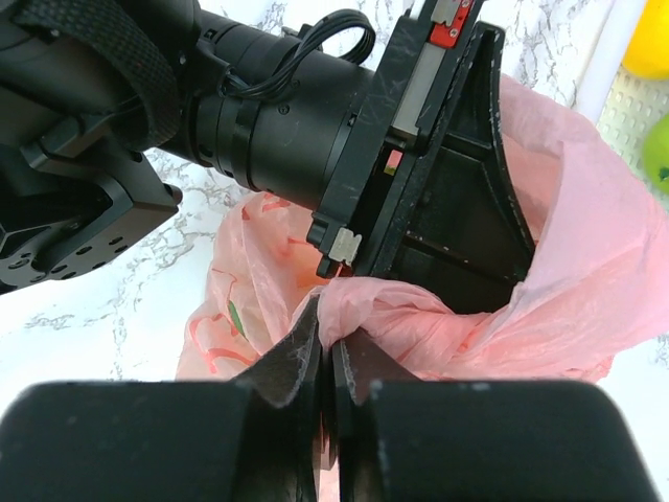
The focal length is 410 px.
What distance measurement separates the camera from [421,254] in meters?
0.146

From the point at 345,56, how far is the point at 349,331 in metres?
0.109

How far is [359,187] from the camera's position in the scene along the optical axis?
0.396ft

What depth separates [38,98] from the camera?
0.105 m

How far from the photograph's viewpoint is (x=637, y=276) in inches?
4.73

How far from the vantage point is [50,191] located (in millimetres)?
142

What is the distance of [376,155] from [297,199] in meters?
0.041

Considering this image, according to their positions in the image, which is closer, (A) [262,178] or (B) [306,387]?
(B) [306,387]

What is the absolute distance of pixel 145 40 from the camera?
0.100m

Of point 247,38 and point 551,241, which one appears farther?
point 247,38

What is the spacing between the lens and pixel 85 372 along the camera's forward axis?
33.0 centimetres

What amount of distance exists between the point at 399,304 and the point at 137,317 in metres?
0.281

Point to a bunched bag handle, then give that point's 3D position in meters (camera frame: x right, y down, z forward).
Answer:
[418,324], at (0.025, 0.021, 0.119)

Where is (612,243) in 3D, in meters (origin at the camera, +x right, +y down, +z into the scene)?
(0.082, -0.003, 0.119)

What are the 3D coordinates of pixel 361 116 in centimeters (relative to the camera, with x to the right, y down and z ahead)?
(0.9, -4.1, 12.3)

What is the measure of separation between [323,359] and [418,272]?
0.058m

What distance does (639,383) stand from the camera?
0.344 meters

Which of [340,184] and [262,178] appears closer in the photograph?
[340,184]
